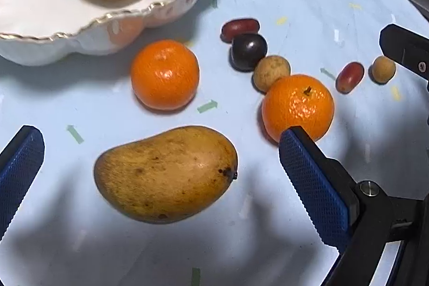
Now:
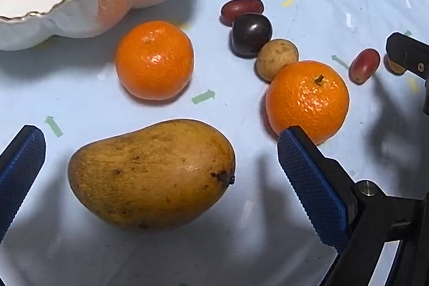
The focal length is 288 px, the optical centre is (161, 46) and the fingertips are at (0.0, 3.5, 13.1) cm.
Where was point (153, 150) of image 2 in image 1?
[170, 151]
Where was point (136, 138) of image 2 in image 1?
[154, 142]
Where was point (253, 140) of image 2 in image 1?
[251, 143]
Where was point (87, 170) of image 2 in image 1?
[112, 170]
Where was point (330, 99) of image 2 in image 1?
[317, 107]
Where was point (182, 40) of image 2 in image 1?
[189, 57]
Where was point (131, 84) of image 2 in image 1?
[145, 96]
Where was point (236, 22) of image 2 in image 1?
[236, 40]
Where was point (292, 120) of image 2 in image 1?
[284, 125]
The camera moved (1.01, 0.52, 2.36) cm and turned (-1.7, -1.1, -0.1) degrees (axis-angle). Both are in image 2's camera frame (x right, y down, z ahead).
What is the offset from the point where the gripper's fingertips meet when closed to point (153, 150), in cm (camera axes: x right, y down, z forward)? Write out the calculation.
Same point in image 1: (170, 151)
Lens distortion: small
With the camera's turn undone = (170, 151) rotated by (1.7, 1.1, 0.1) degrees = (175, 142)
Shift in x = 175 - 153 = 22 px
Pixels from centre = 175 - 161 = 14 px
Depth = (focal length × move right - pixels from centre × move ahead) / shift = (288 × 1.01 - 14 × 2.36) / 22 = (290.88 - 33.04) / 22 = 257.84 / 22 = 11.7 cm
Right of the camera ≈ -0.3 cm
Down from the camera ≈ 4.4 cm
Offset = (right, down, depth) - fingertips = (-0.3, 4.4, 11.7) - (0.0, 3.5, 13.1) = (-0.3, 0.9, -1.4) cm
Would closing now pinch that exact spot? yes
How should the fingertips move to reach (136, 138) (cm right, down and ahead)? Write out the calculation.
Same point in image 1: (154, 142)
Lens distortion: small
With the camera's turn undone = (154, 142) rotated by (1.7, 1.1, 0.1) degrees = (159, 133)
Shift in x = 159 - 136 = 23 px
Pixels from centre = 159 - 161 = -2 px
Depth = (focal length × move right - pixels from centre × move ahead) / shift = (288 × 1.01 - (-2) × 2.36) / 23 = (290.88 - (-4.72)) / 23 = 295.6 / 23 = 12.9 cm
Right of the camera ≈ -1.1 cm
Down from the camera ≈ 4.3 cm
Offset = (right, down, depth) - fingertips = (-1.1, 4.3, 12.9) - (0.0, 3.5, 13.1) = (-1.1, 0.8, -0.2) cm
Would closing now pinch that exact spot? yes
